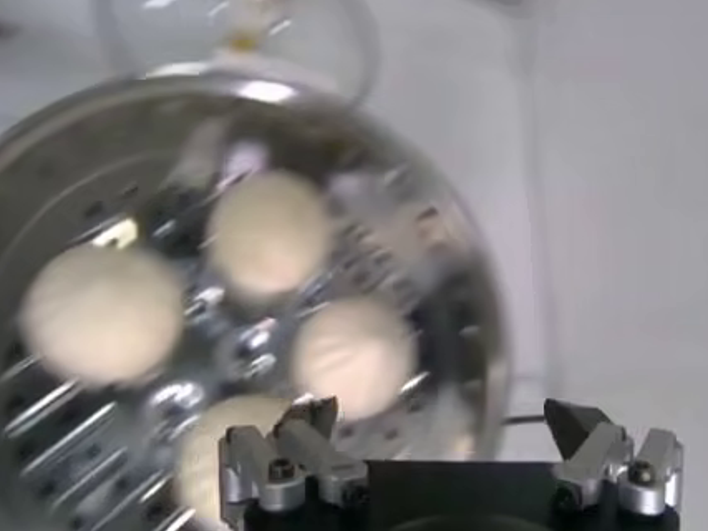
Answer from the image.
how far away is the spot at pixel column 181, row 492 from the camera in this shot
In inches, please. About 12 in from the camera.
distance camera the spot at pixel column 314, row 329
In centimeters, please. Looks like 33 cm.
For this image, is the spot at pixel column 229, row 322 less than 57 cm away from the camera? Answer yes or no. Yes.
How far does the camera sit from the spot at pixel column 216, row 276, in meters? Roughly 0.35 m.
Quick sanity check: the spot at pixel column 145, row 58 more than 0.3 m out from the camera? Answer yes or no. Yes.
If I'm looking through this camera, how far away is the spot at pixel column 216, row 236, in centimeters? Looks like 34 cm.
